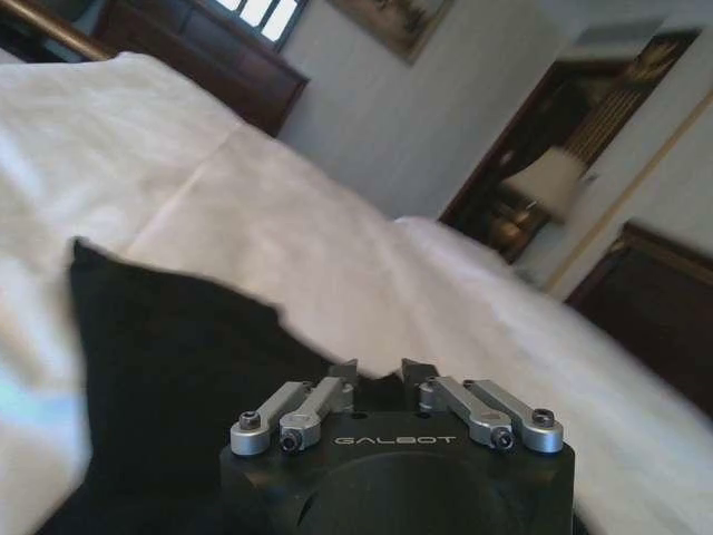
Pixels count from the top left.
Input: How far away does the black fabric at (168,357) sit from the point where this was shot (feet)? Digits only.
Output: 0.9
Input: Can you tell how far the point at (443,222) is from the camera (feet)? Digits only.
Output: 12.4
Input: Find the depth of the point at (618,58). In feet, please. Digits only.
Output: 9.3
